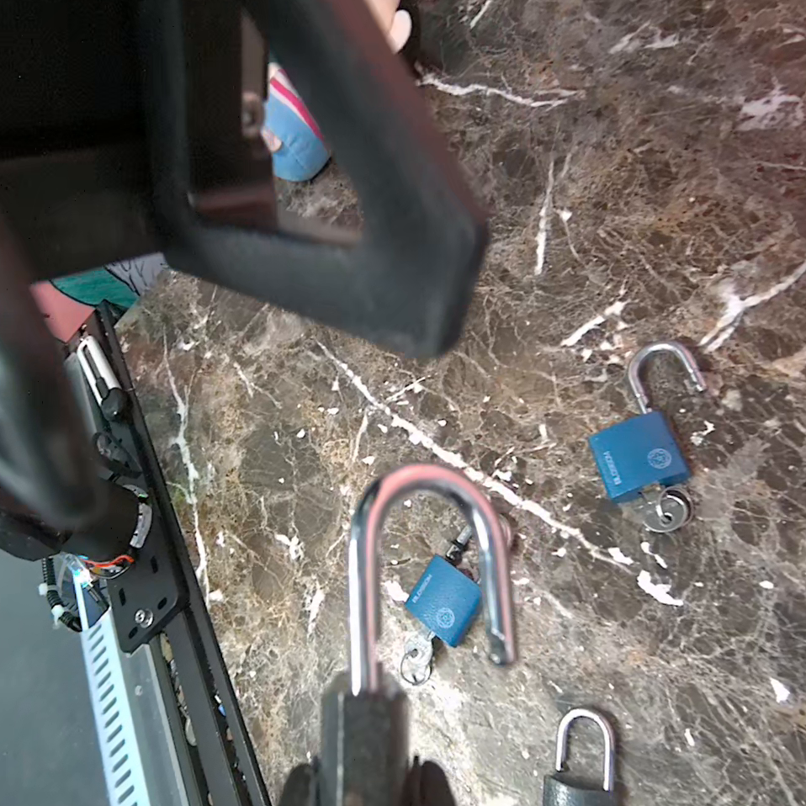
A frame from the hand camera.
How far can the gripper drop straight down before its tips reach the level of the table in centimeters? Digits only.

21.4

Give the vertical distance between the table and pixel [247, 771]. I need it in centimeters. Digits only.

0.0

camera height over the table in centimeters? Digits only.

30.4

